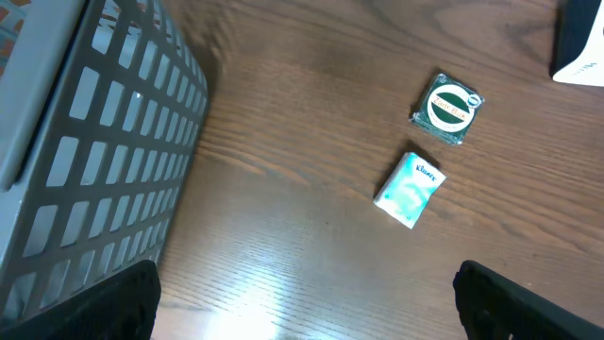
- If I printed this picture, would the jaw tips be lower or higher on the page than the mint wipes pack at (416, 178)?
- lower
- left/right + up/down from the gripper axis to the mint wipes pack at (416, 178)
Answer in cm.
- 12.7 cm to the right / 9.0 cm down
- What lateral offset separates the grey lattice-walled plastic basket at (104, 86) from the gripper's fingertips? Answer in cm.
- 11.1 cm to the left
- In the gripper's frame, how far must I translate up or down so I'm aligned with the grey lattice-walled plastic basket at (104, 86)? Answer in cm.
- 4.0 cm up
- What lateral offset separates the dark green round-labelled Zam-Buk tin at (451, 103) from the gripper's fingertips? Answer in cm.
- 17.3 cm to the right
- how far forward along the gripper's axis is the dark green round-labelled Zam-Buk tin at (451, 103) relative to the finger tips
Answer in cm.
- approx. 28.6 cm
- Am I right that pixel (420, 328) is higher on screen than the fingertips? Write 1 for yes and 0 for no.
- 0
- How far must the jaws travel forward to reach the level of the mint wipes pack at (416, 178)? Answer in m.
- approx. 0.238 m
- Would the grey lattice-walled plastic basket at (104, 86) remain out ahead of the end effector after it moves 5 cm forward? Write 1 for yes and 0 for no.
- 1
